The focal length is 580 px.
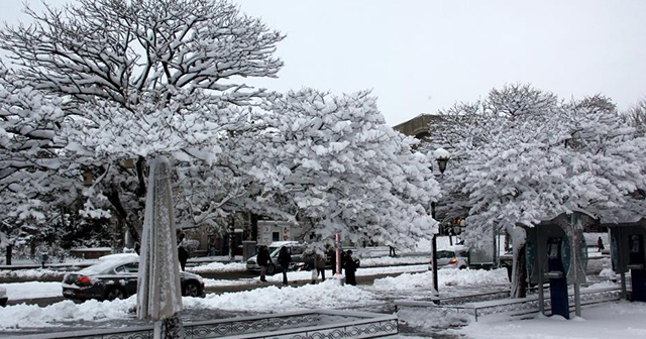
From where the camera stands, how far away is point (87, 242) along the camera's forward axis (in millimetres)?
43312

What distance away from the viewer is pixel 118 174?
11742mm

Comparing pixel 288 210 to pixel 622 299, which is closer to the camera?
pixel 288 210

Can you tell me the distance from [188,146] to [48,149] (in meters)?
3.27

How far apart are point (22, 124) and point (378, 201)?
637cm

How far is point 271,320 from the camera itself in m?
13.0

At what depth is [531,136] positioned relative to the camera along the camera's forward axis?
18.4m

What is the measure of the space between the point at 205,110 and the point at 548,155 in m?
11.1

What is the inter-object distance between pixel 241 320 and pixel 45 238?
30.6m

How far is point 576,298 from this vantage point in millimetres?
15758

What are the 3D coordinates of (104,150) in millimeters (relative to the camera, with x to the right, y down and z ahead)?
(-3071, -262, 8211)

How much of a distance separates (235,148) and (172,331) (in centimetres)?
351

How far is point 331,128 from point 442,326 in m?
6.62

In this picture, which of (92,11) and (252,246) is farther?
(252,246)

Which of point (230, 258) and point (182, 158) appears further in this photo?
point (230, 258)

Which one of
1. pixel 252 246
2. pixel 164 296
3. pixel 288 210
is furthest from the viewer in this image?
pixel 252 246

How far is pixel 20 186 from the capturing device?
9.70m

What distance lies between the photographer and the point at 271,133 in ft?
37.7

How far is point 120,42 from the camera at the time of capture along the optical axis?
579 inches

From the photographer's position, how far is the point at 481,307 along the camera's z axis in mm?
14992

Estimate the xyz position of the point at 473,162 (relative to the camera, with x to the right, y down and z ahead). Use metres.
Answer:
(4.88, -0.21, 18.91)

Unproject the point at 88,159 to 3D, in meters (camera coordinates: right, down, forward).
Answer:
(-3.65, -0.15, 9.08)

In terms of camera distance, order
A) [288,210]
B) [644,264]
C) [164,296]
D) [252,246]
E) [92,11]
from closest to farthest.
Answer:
1. [164,296]
2. [288,210]
3. [92,11]
4. [644,264]
5. [252,246]
